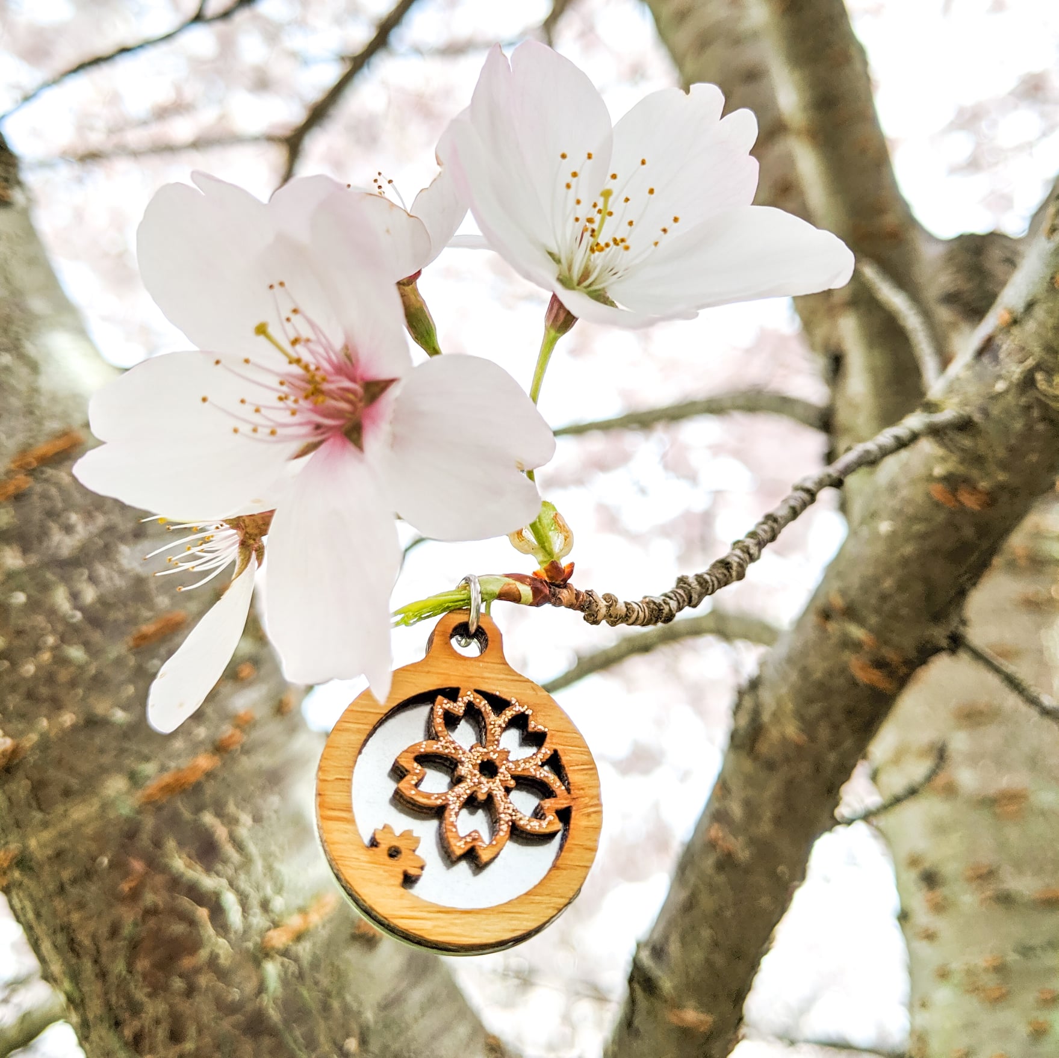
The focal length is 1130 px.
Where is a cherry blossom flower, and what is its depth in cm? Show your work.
Location: (308, 411)
Edge pixels: (168, 186), (389, 682)
Apparent size = √((389 − 168)² + (682 − 186)²) = 543 px
Real size ≈ 3.6 cm
Depth = focal length × real size ÷ apparent size = 1130 × 3.6 ÷ 543 = 7.5 cm
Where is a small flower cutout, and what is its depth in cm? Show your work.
Location: (483, 776)
Edge pixels: (430, 726), (551, 833)
Apparent size = √((551 − 430)² + (833 − 726)²) = 162 px
Real size ≈ 1.4 cm
Depth = focal length × real size ÷ apparent size = 1130 × 1.4 ÷ 162 = 9.8 cm
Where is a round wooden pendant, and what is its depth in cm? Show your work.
Location: (460, 802)
Edge pixels: (447, 614), (469, 951)
Apparent size = √((469 − 447)² + (951 − 614)²) = 338 px
Real size ≈ 3.0 cm
Depth = focal length × real size ÷ apparent size = 1130 × 3.0 ÷ 338 = 10.0 cm
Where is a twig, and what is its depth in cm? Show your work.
Location: (760, 529)
Edge pixels: (589, 621), (967, 412)
Apparent size = √((967 − 589)² + (621 − 412)²) = 432 px
Real size ≈ 4.1 cm
Depth = focal length × real size ÷ apparent size = 1130 × 4.1 ÷ 432 = 10.7 cm
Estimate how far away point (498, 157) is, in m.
0.079
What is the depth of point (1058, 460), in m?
0.131
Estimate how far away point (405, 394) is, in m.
0.073
